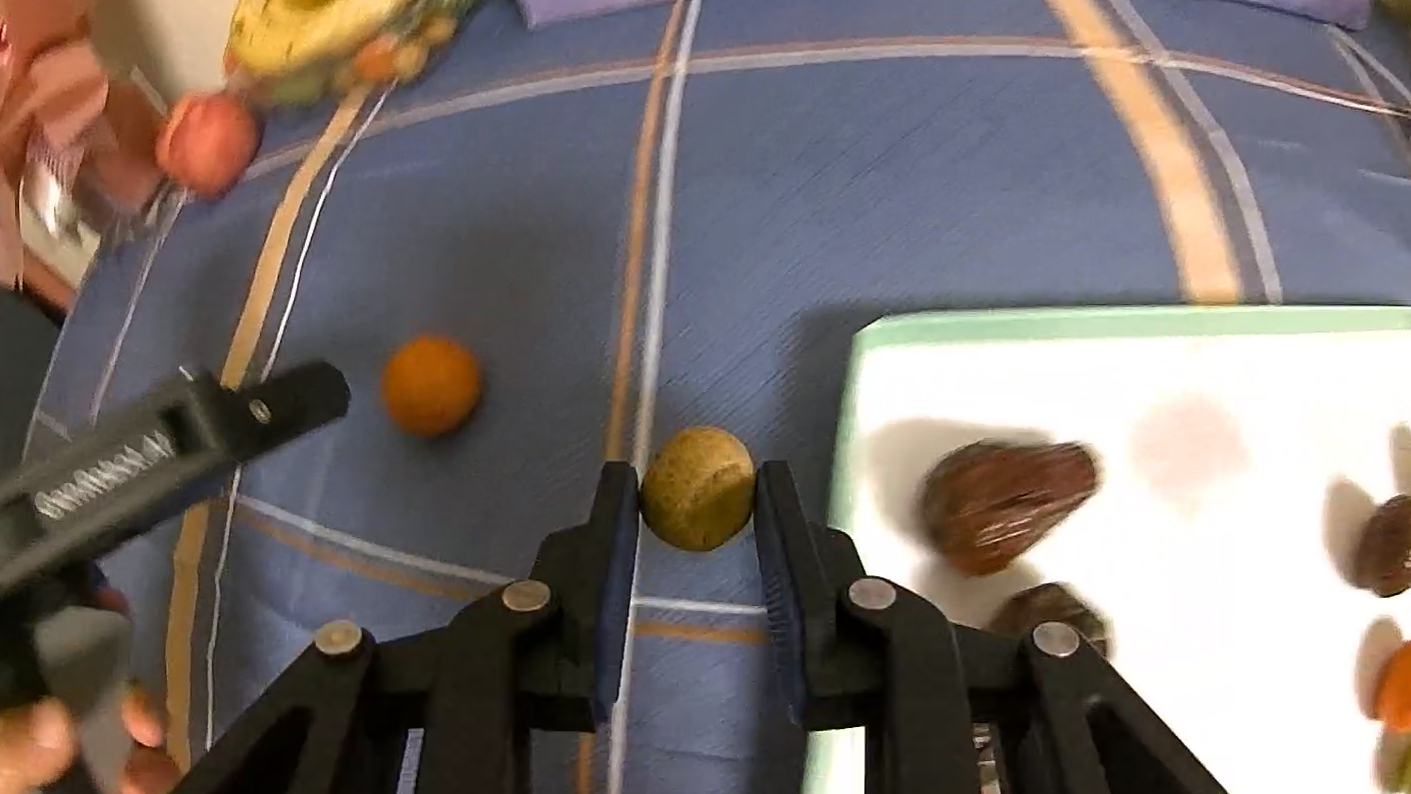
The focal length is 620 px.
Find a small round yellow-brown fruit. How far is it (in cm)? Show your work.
Pixel: (697, 487)
Endpoints: (698, 426), (698, 551)
Apparent size = 551 - 426 = 125 px
Real size ≈ 2.5 cm
Distance = focal length · real size / apparent size = 620 · 2.5 / 125 = 12.4 cm
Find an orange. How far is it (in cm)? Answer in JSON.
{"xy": [431, 384], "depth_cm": 19.4}
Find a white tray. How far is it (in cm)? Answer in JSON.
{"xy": [1151, 325], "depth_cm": 14.2}
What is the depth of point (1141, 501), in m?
0.139
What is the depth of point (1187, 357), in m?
0.149
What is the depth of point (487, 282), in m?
0.236
